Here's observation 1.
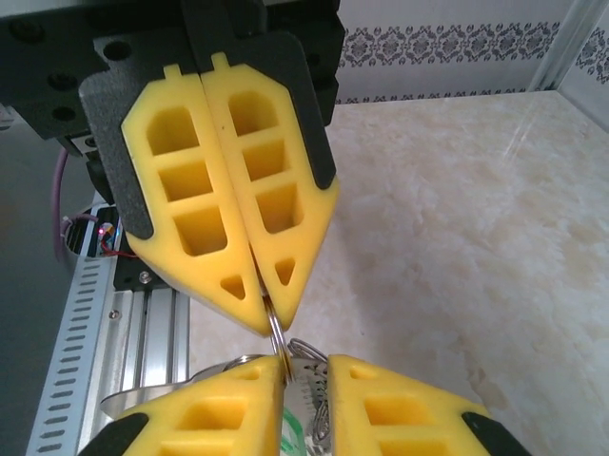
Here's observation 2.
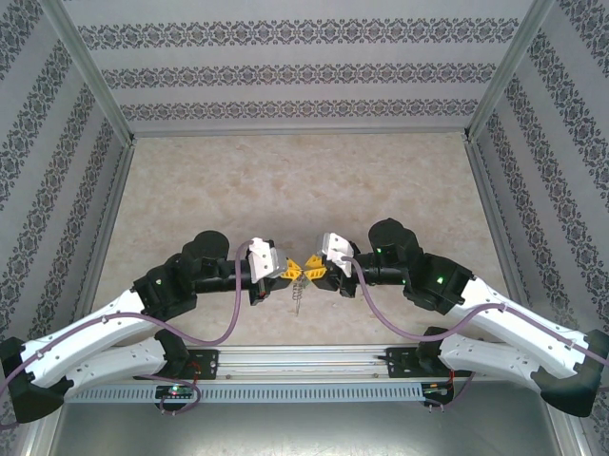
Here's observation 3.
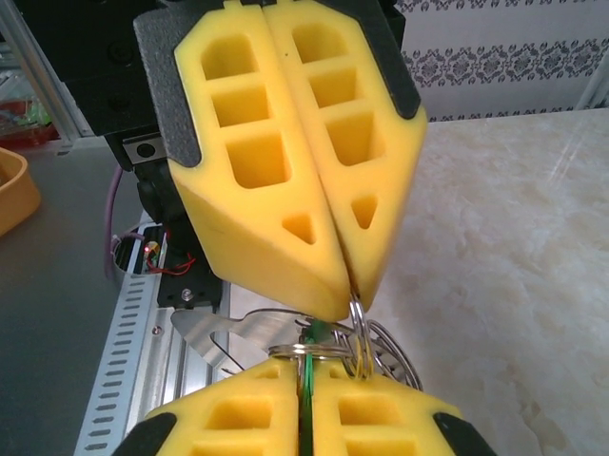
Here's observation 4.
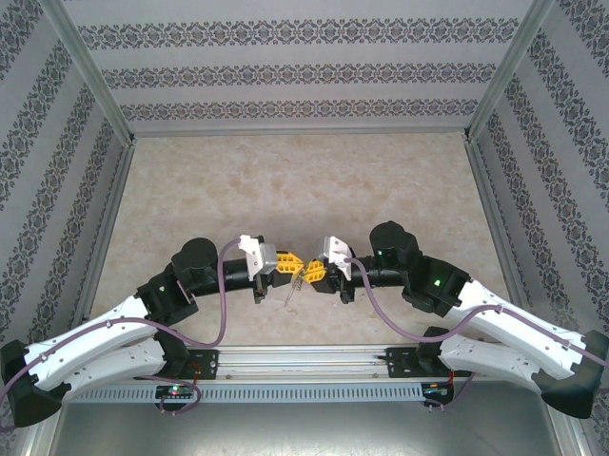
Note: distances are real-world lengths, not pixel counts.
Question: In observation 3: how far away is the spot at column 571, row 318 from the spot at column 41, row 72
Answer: 81 cm

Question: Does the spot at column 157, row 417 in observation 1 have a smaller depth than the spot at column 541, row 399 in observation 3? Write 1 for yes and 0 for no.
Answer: 1

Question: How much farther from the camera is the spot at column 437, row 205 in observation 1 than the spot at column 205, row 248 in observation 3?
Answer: 43 cm

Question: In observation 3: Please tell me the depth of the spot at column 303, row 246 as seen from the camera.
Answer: 6 cm

